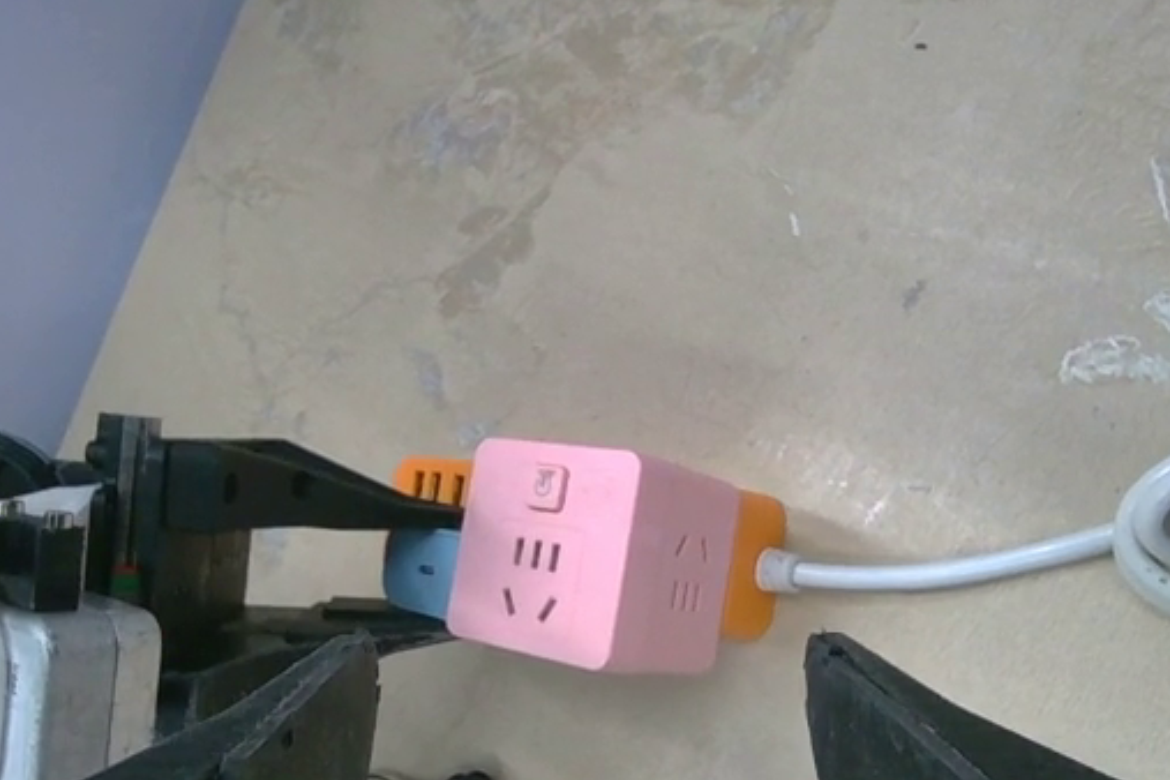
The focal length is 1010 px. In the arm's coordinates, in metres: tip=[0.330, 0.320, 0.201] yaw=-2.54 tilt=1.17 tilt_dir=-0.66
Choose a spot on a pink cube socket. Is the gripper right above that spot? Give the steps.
Pink cube socket: pixel (596, 545)
Where the gripper would land: (966, 693)
Offset right in the image ≈ -0.067 m
Offset up in the image ≈ 0.037 m
Image right, in the arm's axes = (cos(yaw), sin(yaw)) = (cos(-2.54), sin(-2.54)) = (-0.824, -0.566)
Image up, in the arm's axes = (-sin(yaw), cos(yaw)) = (0.566, -0.824)
Move = offset right × image right + offset up × image up = -0.067 × (-0.824, -0.566) + 0.037 × (0.566, -0.824) = (0.076, 0.007) m
Target = tip + move = (0.330, 0.320) + (0.076, 0.007) = (0.406, 0.327) m
Distance to move = √(0.076² + 0.007²) = 0.076 m
Lined up (within 0.02 m)? 0.076 ≥ 0.02, so no
